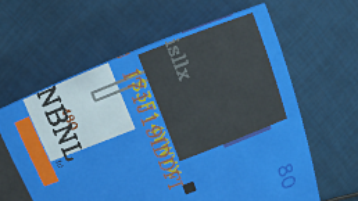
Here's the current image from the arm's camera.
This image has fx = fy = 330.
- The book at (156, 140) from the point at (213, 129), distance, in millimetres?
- 36 millimetres
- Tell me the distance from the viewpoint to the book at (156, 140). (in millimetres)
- 206 millimetres
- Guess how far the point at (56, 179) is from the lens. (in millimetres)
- 204 millimetres
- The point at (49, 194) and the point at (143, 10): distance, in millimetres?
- 142 millimetres
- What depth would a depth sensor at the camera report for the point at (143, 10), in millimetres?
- 225 millimetres
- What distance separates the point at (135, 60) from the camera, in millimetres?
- 198 millimetres
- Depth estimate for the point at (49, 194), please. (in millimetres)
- 205 millimetres
